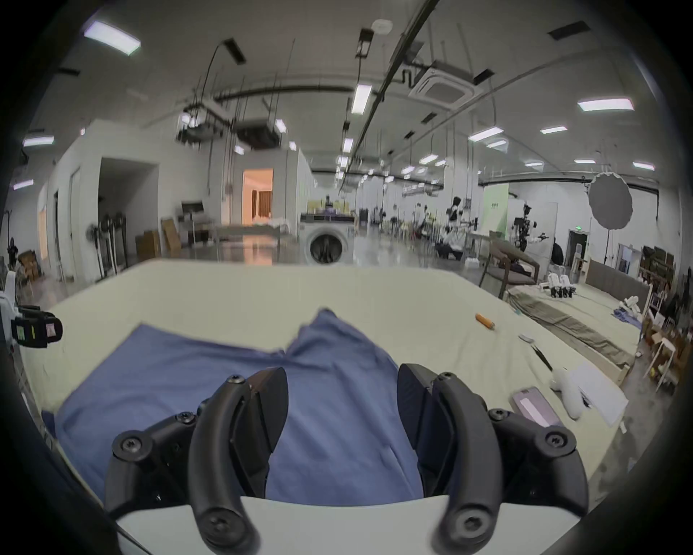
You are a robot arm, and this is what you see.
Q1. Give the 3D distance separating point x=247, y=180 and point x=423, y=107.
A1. Approximately 706.9 cm.

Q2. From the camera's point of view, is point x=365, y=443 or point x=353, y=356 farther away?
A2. Point x=353, y=356.

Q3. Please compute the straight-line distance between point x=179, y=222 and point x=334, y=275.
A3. Approximately 621.6 cm.

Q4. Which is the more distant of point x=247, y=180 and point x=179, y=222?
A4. Point x=247, y=180.

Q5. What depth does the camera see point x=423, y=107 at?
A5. Approximately 552.6 cm.

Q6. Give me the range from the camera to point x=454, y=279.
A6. Approximately 100.1 cm.

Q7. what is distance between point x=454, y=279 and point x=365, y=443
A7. Approximately 98.2 cm.

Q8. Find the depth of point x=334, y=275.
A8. Approximately 93.1 cm.

